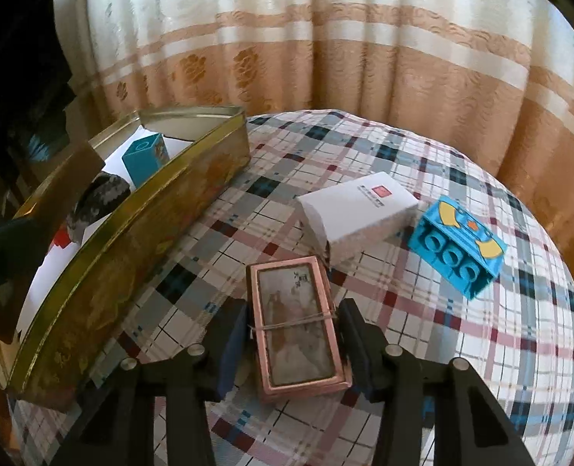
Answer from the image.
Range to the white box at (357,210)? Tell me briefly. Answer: Around 14.1 cm.
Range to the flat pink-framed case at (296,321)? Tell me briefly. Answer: Around 10.5 cm.
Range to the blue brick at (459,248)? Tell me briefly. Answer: Around 11.8 cm.
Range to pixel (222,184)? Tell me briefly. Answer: Around 19.1 cm.
